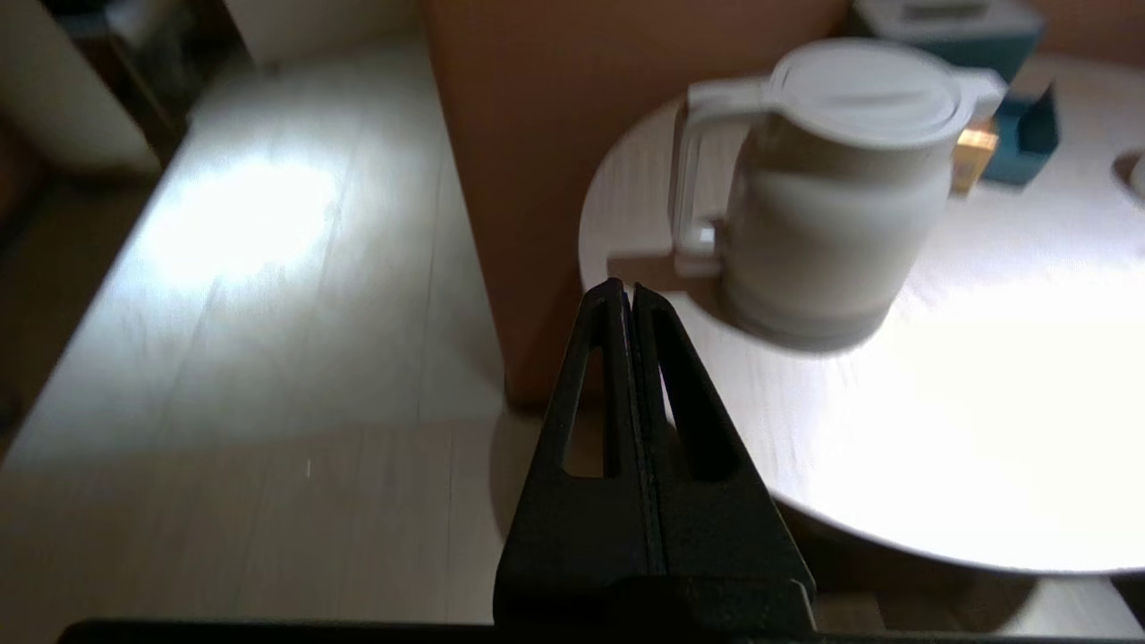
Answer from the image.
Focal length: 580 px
> Hey, how wide's the white kettle?
18.0 cm.
> The teal tissue box located at (1023, 117) — depth?
62.0 cm.
> Next, the distance between the teal tissue box located at (1023, 117) and the white kettle located at (860, 108).
42.7 cm.
> Where along the depth axis is the white kettle, counting from the camera?
34.6 cm.
